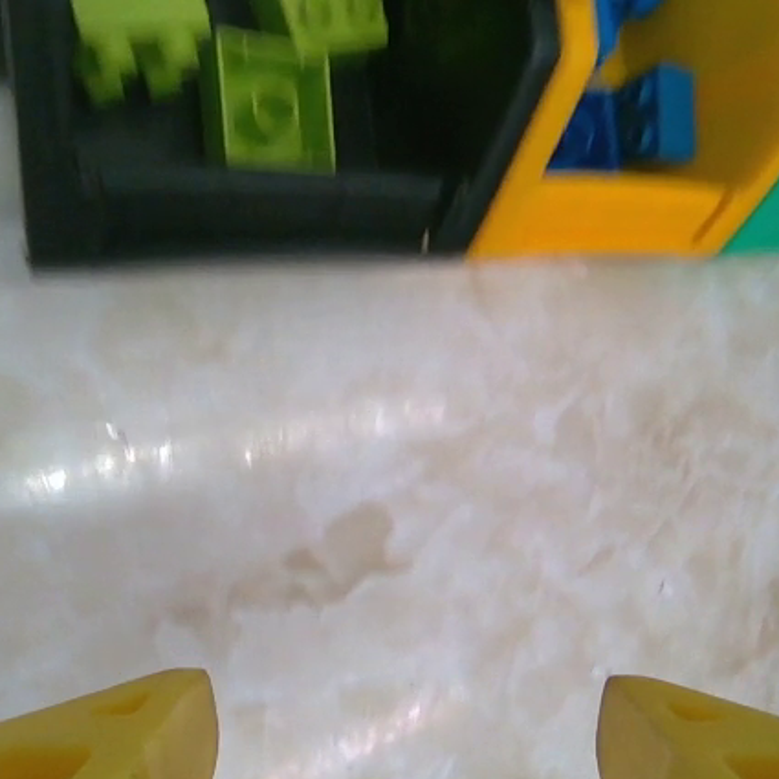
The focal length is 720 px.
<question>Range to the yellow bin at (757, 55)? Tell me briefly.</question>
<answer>Approximately 24.4 centimeters.</answer>
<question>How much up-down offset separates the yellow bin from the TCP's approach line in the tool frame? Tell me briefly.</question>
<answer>Go 8.5 centimeters up.</answer>
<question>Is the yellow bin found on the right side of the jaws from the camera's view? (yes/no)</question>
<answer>Yes</answer>
